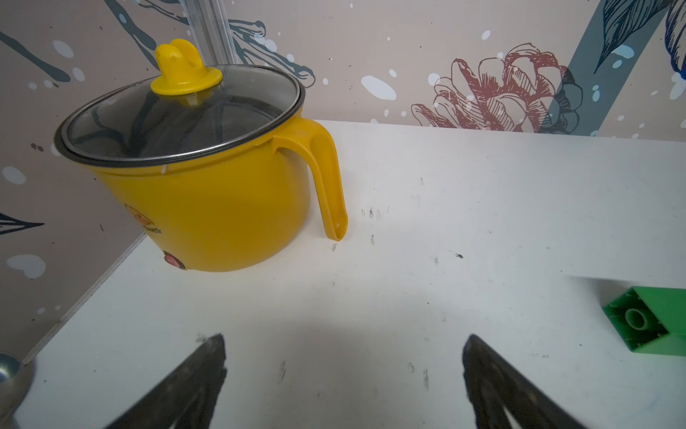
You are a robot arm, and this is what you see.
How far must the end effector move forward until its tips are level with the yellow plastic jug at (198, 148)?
Approximately 0.078 meters
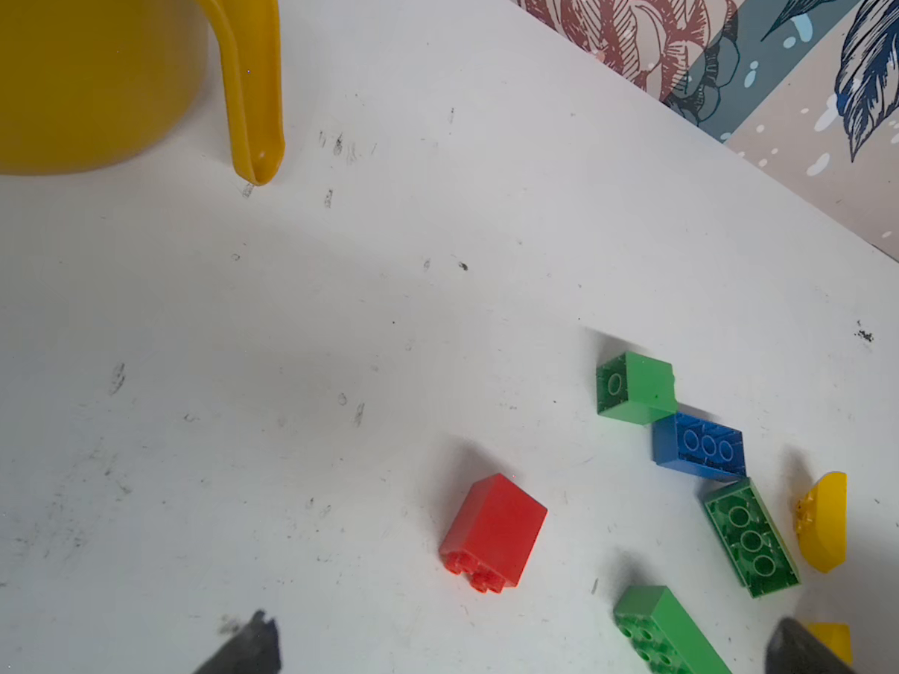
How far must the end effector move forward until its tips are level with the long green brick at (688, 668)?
Approximately 0.102 meters
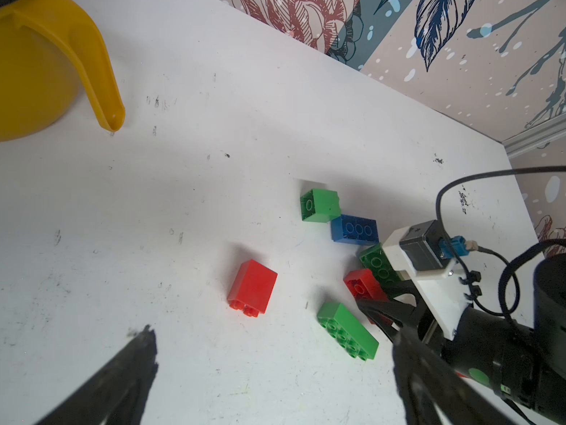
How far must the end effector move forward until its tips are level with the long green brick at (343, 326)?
Approximately 0.114 meters
